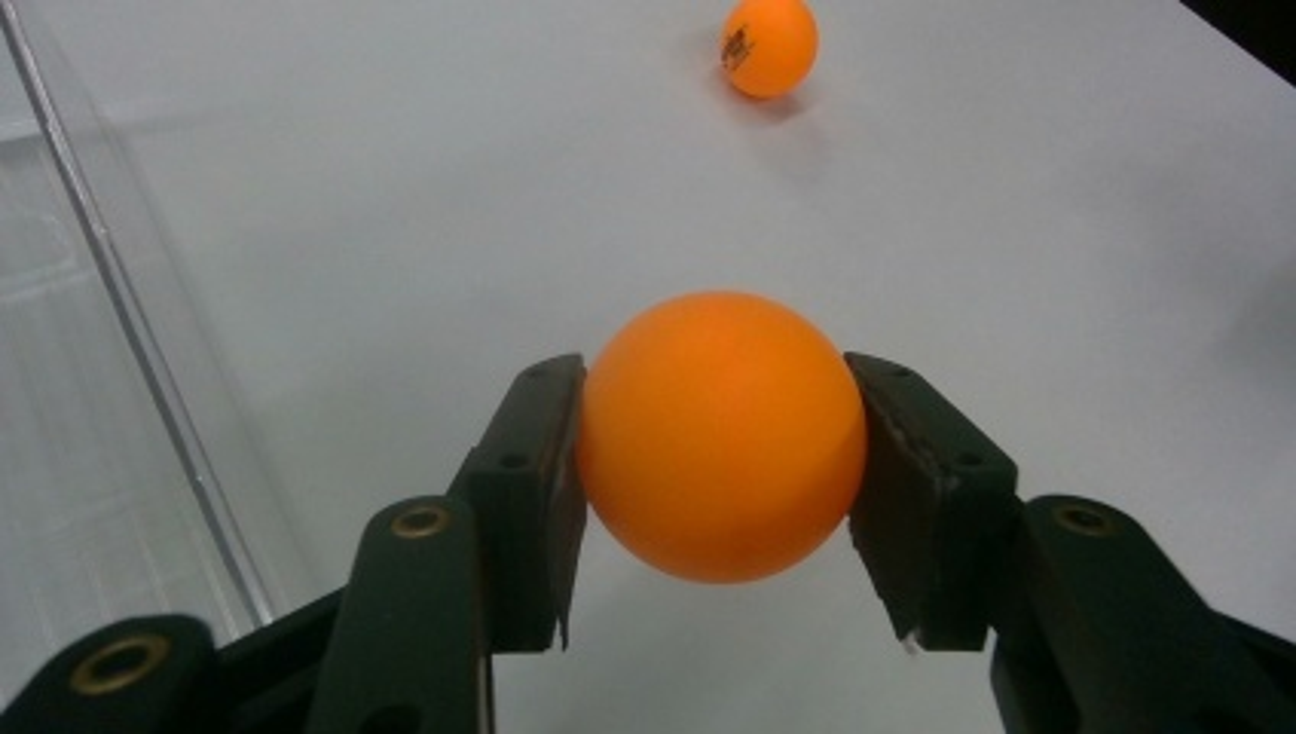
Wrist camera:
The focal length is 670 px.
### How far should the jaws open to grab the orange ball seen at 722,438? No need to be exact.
4 cm

